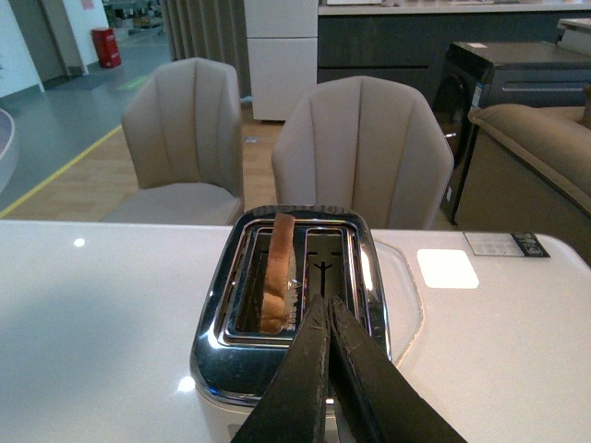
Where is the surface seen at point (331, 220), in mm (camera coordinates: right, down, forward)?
(39, -6, 407)

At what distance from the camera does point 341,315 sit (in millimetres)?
88

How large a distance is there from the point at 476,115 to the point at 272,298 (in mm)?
1683

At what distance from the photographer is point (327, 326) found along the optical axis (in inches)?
3.29

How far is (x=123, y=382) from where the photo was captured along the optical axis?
0.470m

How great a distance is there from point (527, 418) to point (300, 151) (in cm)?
77.8

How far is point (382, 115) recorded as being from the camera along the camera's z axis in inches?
40.24

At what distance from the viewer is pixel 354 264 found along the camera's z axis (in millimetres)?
350

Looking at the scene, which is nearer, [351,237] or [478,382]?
[351,237]

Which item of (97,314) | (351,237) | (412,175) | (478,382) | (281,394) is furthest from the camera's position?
(412,175)

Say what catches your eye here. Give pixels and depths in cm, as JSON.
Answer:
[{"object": "toaster", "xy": [249, 369], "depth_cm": 25.8}, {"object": "bread", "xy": [278, 272], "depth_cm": 29.9}, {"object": "sofa", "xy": [535, 156], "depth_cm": 127.7}]

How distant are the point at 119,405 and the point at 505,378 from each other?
19.17 inches

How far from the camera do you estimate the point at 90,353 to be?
506mm

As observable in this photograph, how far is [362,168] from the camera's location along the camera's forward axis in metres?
1.093

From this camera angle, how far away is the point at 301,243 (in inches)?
15.36

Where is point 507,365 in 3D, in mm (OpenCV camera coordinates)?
(282, 187, 486)

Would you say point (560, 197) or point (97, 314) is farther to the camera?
point (560, 197)

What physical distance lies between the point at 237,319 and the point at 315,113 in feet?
2.706
